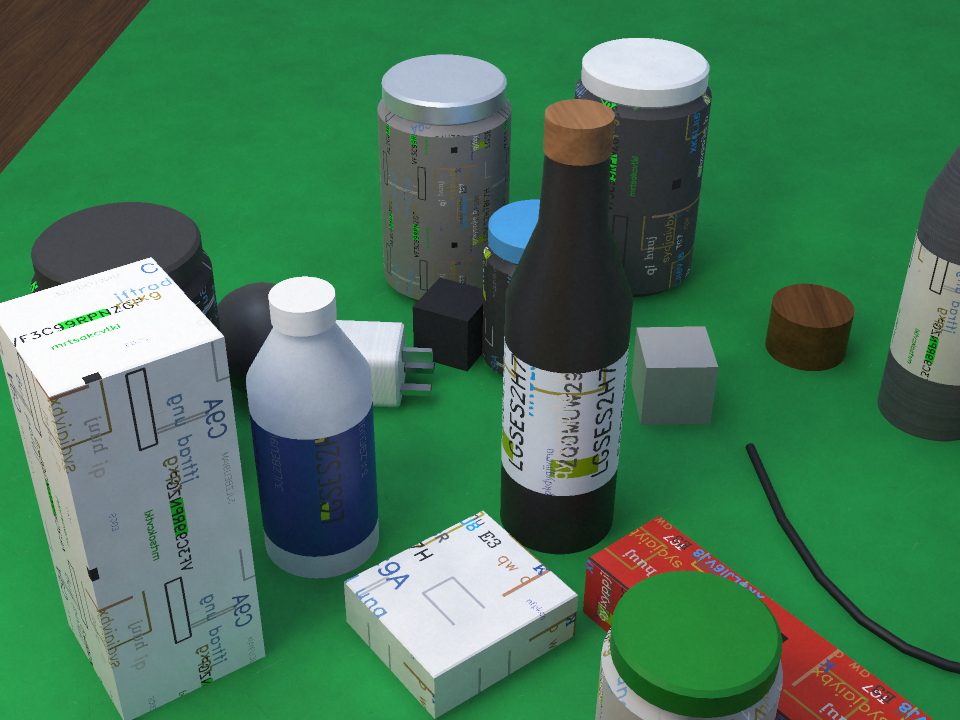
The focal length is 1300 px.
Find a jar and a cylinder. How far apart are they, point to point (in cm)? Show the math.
Jar: pixel (690, 652), depth ≈ 48.9 cm
Cylinder: pixel (809, 327), depth ≈ 78.1 cm
Difference across the image ≈ 17.6 cm
Depth difference = 78.1 - 48.9 = 29.2 cm
Total distance = √(difference across the image² + depth difference²) = √(17.6² + 29.2²) = 34.1 cm
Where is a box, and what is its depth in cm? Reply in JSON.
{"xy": [137, 479], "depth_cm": 51.3}
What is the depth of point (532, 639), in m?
0.599
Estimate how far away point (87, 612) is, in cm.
56.2
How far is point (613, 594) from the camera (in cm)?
60.5
